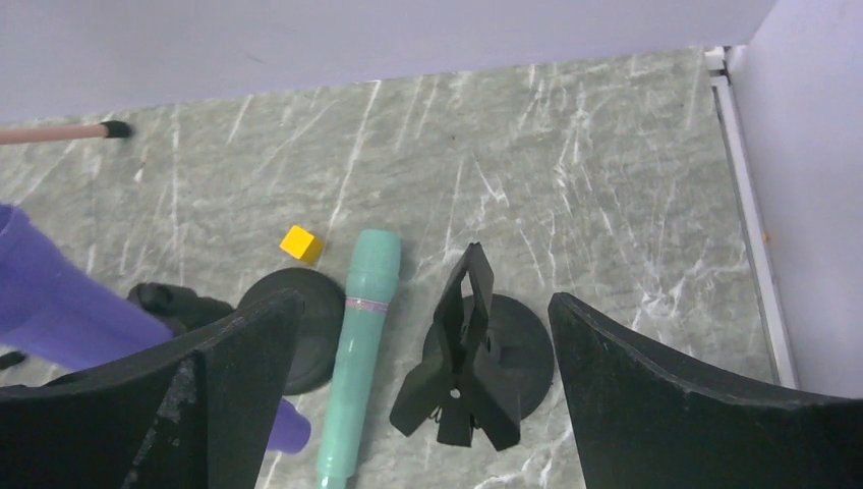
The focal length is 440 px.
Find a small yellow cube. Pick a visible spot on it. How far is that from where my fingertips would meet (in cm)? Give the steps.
Where the fingertips would meet: pixel (422, 298), depth ≈ 14.9 cm
Small yellow cube: pixel (300, 245), depth ≈ 40.6 cm
Ahead = object depth − fingertip depth = 40.6 − 14.9 = 25.7 cm
Right of the fingertips ≈ -12.2 cm
Down from the fingertips ≈ -1.6 cm
Straight-line distance = √(ahead² + right² + down²) = √(25.7² + (-12.2)² + (-1.6)²) = 28.5 cm
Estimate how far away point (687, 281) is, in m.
0.371
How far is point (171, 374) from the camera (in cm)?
7.9
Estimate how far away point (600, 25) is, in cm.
40.6
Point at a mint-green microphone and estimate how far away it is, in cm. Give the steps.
Position in the image: (372, 272)
Opposite edges: (336, 356), (375, 364)
Span in the image = √((375 − 336)² + (364 − 356)²) = 40 px
True span ≈ 3.3 cm
Distance from the camera = focal length × true span / span in the image = 440 × 3.3 / 40 = 36.3 cm
